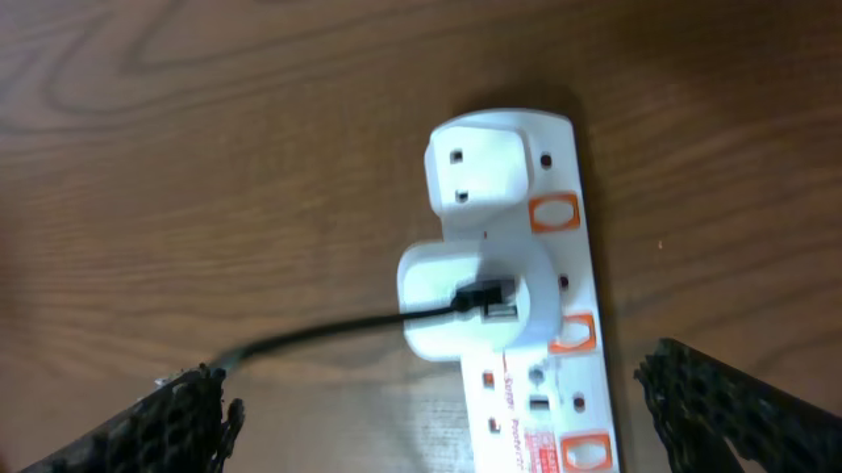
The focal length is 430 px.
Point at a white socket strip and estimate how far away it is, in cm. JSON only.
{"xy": [536, 381], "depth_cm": 19.7}
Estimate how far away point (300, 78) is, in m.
0.27
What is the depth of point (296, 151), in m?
0.27
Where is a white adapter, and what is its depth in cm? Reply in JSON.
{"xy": [442, 264], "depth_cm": 17.5}
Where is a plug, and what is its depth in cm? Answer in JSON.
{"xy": [478, 159], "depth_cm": 19.4}
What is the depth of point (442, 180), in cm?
20.2
